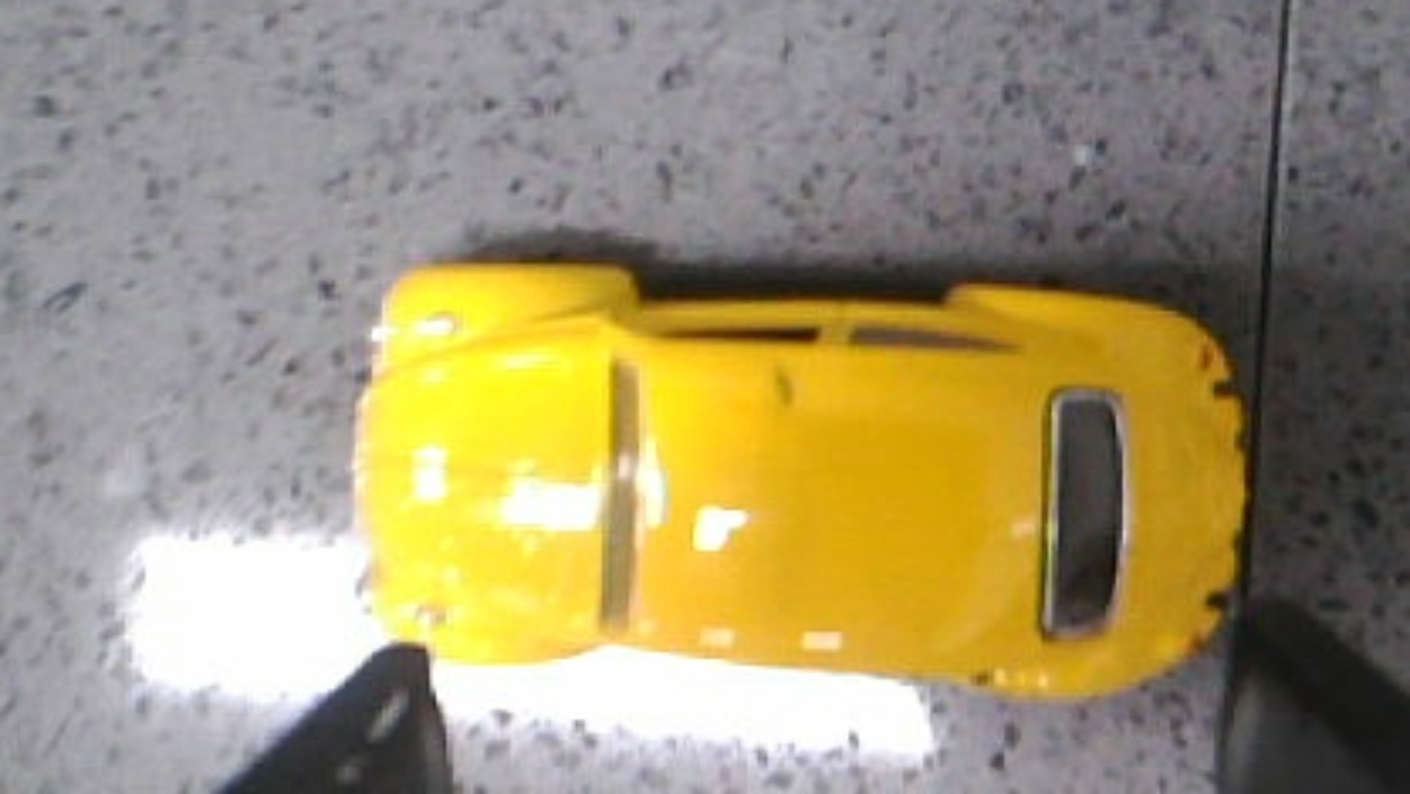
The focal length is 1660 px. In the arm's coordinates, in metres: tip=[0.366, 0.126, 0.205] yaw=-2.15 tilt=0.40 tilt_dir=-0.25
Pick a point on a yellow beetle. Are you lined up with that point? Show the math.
Yellow beetle: at (978, 484)
Where the gripper would land: (935, 607)
Gap right in the image ≈ 0.005 m
Gap up in the image ≈ 0.013 m
Image right, in the arm's axes = (cos(yaw), sin(yaw)) = (cos(-2.15), sin(-2.15)) = (-0.547, -0.837)
Image up, in the arm's axes = (-sin(yaw), cos(yaw)) = (0.837, -0.547)
Move = gap right × image right + gap up × image up = 0.005 × (-0.547, -0.837) + 0.013 × (0.837, -0.547) = (0.008, -0.011) m
Target = tip + move = (0.366, 0.126) + (0.008, -0.011) = (0.374, 0.115) m
Distance to move = √(0.008² + (-0.011)²) = 0.014 m
Lined up (within 0.02 m)? 0.014 < 0.02, so yes
